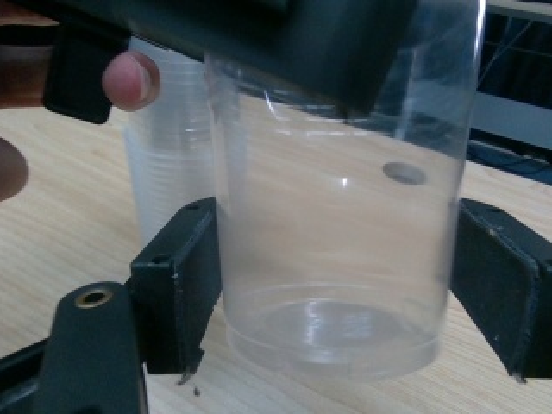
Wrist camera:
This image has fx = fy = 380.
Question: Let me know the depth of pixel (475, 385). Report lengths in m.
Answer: approx. 0.205m

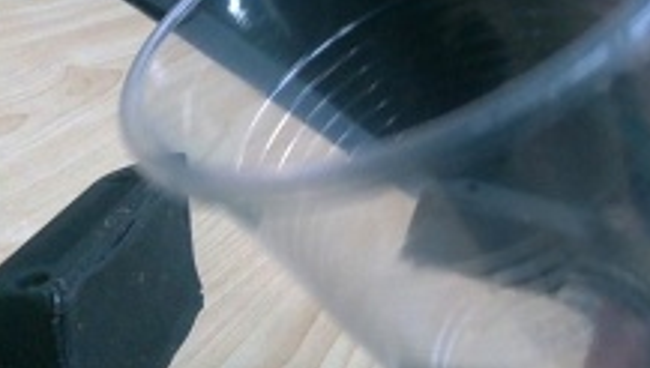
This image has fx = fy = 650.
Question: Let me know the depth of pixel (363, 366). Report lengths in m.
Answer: approx. 0.282m

